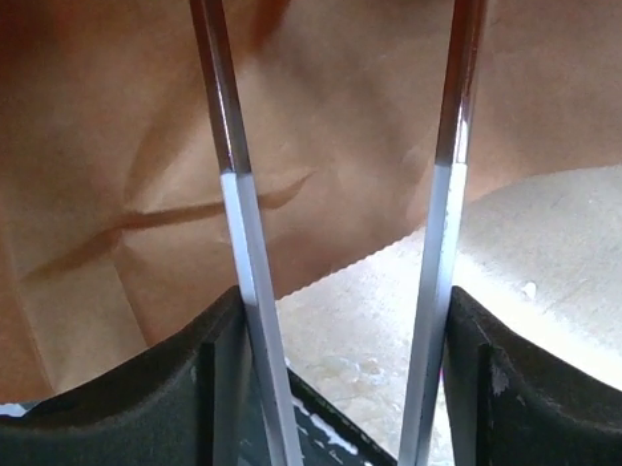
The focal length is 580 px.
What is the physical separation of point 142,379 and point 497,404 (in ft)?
0.18

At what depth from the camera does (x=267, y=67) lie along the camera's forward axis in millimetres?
175

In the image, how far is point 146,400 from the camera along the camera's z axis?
3.06 inches

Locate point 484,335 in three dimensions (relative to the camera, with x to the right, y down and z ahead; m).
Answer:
(0.032, 0.019, 0.104)

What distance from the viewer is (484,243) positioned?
22.0 cm

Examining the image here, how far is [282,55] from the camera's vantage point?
173 mm

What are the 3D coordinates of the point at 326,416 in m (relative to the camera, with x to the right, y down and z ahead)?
(0.007, 0.082, 0.257)

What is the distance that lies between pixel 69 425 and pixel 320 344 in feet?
0.63

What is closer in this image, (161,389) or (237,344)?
(161,389)

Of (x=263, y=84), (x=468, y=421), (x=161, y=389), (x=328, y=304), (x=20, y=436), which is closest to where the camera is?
(x=20, y=436)

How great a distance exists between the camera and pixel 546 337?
217 millimetres

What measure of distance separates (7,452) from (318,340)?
0.687 feet

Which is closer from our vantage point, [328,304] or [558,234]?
[558,234]

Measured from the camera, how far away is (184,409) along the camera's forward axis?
0.280 feet

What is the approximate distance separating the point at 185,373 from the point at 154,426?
0.02 m

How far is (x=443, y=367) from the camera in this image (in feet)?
0.44

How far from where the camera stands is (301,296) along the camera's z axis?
0.823 feet

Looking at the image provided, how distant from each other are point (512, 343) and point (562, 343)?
0.437ft

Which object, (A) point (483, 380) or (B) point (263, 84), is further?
(B) point (263, 84)

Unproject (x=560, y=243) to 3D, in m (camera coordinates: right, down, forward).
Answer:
(0.094, 0.004, 0.210)

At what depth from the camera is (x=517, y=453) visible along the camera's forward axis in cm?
7.5

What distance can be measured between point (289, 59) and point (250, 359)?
90mm

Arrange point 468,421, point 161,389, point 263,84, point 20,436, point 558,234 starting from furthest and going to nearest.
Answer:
1. point 558,234
2. point 263,84
3. point 468,421
4. point 161,389
5. point 20,436
